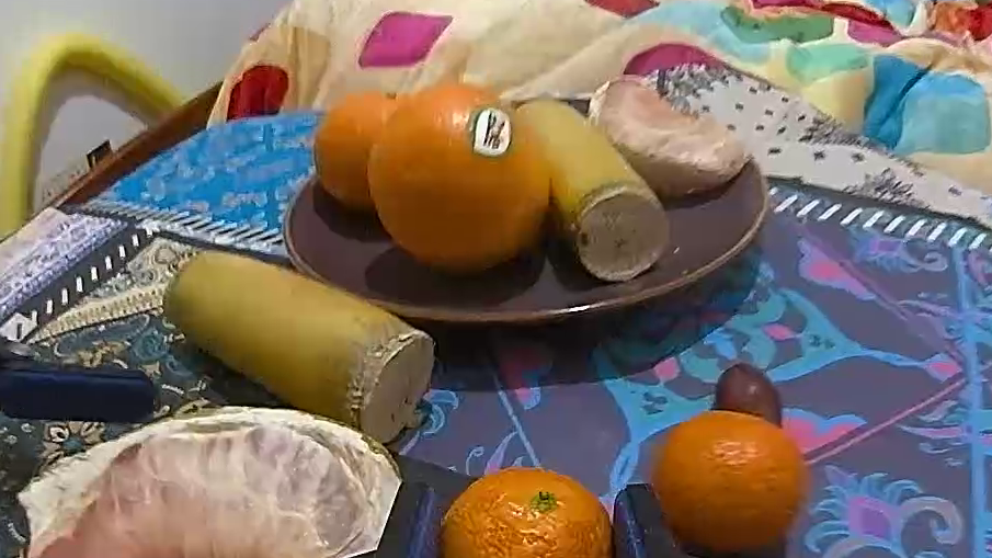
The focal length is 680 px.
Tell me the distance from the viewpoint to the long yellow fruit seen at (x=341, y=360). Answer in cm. Estimated at 17.6 cm.
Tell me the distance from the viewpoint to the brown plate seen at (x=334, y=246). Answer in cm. Estimated at 26.0 cm.
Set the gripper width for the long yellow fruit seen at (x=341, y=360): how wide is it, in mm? About 35 mm, judging by the image.
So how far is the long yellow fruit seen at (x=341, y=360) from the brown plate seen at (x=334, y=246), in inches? That's roughly 3.9 in.
